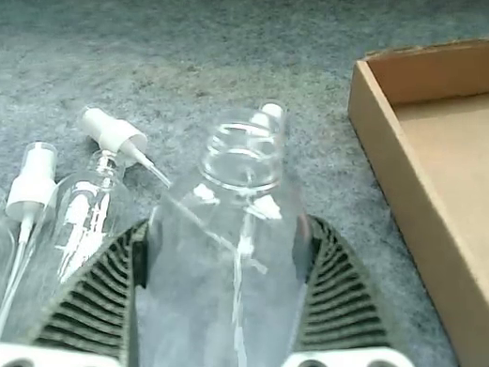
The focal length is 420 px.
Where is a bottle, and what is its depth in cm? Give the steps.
Pixel: (203, 236)
Edge pixels: (149, 238), (309, 245)
Size in the image = √((309 - 149)² + (245 - 238)²) = 160 px
Physical size ≈ 4.4 cm
Distance = focal length × physical size / size in the image = 420 × 4.4 / 160 = 11.6 cm
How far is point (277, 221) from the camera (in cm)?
11.2
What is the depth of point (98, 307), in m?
0.089
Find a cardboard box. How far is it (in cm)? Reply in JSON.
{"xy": [434, 111], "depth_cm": 26.1}
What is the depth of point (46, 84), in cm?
29.5
